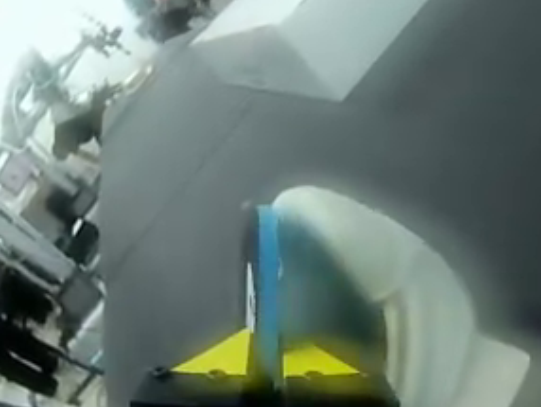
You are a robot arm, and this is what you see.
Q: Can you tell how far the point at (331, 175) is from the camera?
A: The camera sees the point at (331, 175) at a depth of 32.1cm.
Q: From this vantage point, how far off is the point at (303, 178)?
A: In camera coordinates, the point at (303, 178) has a depth of 34.7cm.
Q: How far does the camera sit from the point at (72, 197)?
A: Looking through the camera, the point at (72, 197) is about 323.4cm away.
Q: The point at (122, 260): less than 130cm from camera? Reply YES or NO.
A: YES
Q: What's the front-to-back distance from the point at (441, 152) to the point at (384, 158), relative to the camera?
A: The depth of the point at (384, 158) exceeds that of the point at (441, 152) by 3.9cm.
